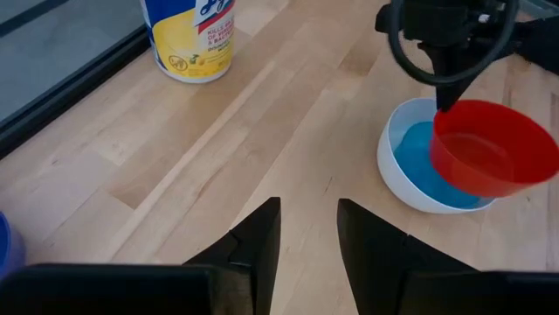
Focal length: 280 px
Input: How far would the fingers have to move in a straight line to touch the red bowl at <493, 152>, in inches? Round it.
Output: 13in.
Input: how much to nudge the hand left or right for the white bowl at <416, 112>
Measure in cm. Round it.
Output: 17cm to the right or so.
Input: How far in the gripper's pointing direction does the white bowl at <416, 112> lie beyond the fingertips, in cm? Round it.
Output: Still 28cm.
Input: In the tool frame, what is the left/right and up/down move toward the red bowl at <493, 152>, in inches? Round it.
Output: Move 9in to the right and 2in down.
